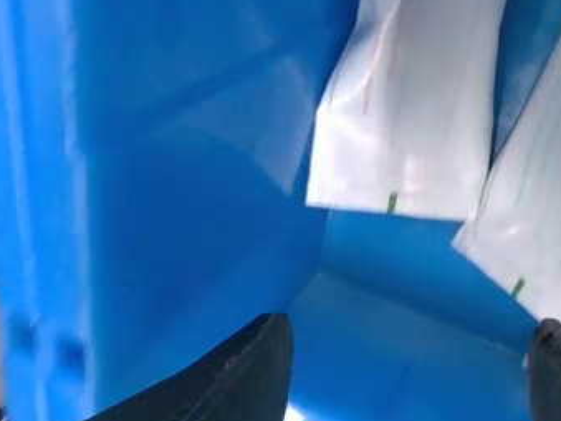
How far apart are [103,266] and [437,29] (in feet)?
0.294

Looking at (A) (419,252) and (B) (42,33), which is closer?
(B) (42,33)

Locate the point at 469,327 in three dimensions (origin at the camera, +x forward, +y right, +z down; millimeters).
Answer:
(229, 62, 39)

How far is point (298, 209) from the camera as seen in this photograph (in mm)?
212

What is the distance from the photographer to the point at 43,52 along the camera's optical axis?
0.111 m

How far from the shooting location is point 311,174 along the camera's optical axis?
19.4 cm

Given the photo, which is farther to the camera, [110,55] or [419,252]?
[419,252]

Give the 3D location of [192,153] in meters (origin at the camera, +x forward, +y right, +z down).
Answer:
(0.147, -0.016, -0.011)

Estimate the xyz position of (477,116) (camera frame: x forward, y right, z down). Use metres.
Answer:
(0.181, 0.051, -0.024)

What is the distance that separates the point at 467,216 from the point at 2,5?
0.134 meters

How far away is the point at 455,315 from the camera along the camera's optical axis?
23.0cm

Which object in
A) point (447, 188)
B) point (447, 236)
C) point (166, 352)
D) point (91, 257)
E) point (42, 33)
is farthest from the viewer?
point (447, 236)

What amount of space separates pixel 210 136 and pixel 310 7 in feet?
0.140

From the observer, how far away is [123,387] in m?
0.155

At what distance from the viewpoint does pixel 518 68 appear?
0.181 meters

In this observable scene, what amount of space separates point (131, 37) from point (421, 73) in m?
0.077

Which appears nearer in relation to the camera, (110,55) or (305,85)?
(110,55)

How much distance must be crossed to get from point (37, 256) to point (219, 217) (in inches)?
1.81

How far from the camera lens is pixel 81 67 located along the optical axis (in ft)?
0.366

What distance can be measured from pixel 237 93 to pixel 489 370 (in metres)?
0.123

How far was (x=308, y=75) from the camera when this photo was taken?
0.602 feet

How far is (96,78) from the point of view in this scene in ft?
0.376

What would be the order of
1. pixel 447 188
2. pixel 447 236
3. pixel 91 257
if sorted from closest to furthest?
pixel 91 257, pixel 447 188, pixel 447 236
